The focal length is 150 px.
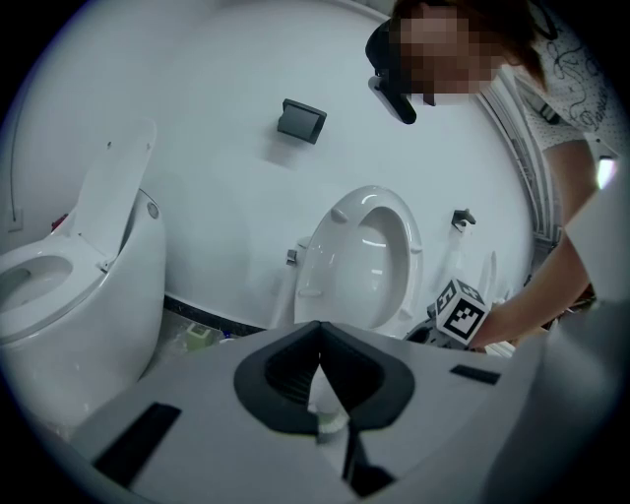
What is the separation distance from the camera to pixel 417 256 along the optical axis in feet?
1.272

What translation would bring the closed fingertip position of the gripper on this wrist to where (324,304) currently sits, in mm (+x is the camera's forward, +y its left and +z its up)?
(205, -9, -64)

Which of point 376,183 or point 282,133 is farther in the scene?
point 376,183

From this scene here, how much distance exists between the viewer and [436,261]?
809mm

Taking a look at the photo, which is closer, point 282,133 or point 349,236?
point 349,236

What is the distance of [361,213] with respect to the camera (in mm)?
343

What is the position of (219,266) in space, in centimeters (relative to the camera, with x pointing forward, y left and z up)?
(60.0, 44.1, -6.8)

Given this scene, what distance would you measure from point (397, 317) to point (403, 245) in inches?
7.94

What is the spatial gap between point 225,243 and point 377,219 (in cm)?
59.8

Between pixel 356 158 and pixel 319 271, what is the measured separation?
56.4 centimetres

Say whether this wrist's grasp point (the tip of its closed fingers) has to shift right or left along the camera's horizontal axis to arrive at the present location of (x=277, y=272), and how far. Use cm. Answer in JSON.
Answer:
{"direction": "left", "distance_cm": 18.4}

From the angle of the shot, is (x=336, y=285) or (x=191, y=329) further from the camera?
(x=191, y=329)

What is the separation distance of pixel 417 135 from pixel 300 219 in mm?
813

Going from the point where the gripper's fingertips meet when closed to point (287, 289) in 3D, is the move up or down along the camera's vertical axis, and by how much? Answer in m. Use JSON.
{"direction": "down", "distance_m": 0.044}

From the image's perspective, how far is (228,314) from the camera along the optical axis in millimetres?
651

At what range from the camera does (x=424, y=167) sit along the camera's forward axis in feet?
2.141

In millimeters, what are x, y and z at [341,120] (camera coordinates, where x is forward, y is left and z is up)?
(542, -112, 597)

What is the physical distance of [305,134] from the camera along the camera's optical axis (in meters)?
0.464

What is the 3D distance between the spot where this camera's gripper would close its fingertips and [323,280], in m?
0.205

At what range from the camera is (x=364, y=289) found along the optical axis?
39.5 cm

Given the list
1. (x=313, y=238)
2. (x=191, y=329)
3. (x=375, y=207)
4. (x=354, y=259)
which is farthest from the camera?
(x=191, y=329)

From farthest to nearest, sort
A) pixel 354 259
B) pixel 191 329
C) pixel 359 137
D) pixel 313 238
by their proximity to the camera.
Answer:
1. pixel 359 137
2. pixel 191 329
3. pixel 354 259
4. pixel 313 238

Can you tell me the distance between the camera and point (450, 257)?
0.833 m

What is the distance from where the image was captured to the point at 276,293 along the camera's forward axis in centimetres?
66.6

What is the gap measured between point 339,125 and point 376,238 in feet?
1.821

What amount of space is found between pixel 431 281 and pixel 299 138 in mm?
1110

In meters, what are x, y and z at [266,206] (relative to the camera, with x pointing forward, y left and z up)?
(0.581, 0.207, 0.187)
